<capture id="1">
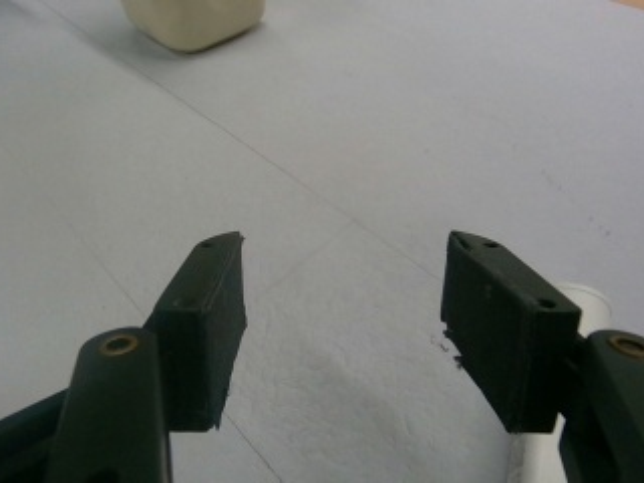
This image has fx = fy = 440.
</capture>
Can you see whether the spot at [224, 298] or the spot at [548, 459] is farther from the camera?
spot at [548, 459]

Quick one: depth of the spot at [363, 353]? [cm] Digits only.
15.5

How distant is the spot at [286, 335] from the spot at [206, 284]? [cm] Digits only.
8.5

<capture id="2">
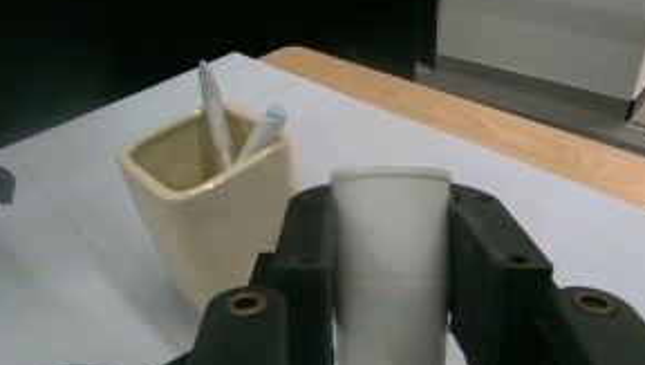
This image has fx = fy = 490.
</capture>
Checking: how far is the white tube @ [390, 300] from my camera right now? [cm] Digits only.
8.9

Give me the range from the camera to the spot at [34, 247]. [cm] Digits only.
39.1

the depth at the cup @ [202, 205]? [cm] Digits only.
24.5

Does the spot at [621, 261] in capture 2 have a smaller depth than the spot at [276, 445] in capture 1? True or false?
false

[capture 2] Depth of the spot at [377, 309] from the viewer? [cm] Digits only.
8.9

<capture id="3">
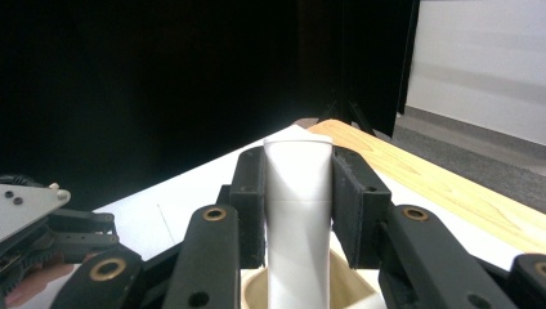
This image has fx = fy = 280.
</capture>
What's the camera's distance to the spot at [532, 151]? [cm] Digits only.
129.5

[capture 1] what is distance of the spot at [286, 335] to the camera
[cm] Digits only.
15.9

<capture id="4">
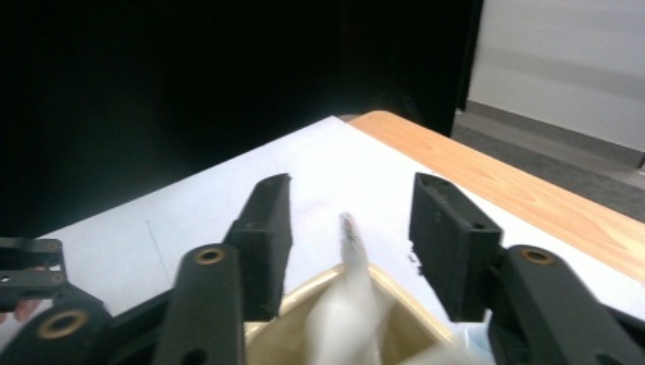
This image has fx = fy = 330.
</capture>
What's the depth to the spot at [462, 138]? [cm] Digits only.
159.4

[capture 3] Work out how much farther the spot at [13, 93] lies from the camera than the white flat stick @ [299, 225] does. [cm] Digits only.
72.8

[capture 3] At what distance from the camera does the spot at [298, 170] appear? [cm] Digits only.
9.2

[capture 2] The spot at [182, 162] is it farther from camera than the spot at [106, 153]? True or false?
false

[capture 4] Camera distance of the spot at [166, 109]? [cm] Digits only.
98.8

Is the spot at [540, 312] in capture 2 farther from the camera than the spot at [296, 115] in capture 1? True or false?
false

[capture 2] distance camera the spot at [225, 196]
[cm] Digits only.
25.1

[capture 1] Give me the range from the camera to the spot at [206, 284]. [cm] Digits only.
7.8

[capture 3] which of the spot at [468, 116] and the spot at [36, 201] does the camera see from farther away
spot at [468, 116]

